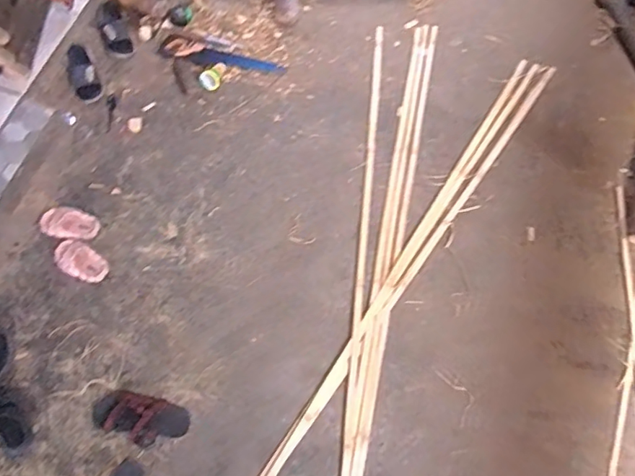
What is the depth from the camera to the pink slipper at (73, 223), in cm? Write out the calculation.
Edge pixels: (38, 222), (101, 225)
True size parallel to the image plane ≈ 20.4 cm
Size in the image = √((101 - 38)² + (225 - 222)²) = 63 px
Focal length ≈ 500 px
Distance = focal length · true size / size in the image = 500 · 20.4 / 63 = 161.9 cm
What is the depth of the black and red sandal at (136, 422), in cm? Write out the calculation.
Edge pixels: (99, 400), (182, 436)
True size parallel to the image plane ≈ 25.2 cm
Size in the image = √((182 - 99)² + (436 - 400)²) = 90 px
Distance = focal length · true size / size in the image = 500 · 25.2 / 90 = 140.0 cm
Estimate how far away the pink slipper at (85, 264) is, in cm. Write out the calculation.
Edge pixels: (58, 244), (102, 280)
True size parallel to the image plane ≈ 18.0 cm
Size in the image = √((102 - 58)² + (280 - 244)²) = 57 px
Distance = focal length · true size / size in the image = 500 · 18.0 / 57 = 157.9 cm
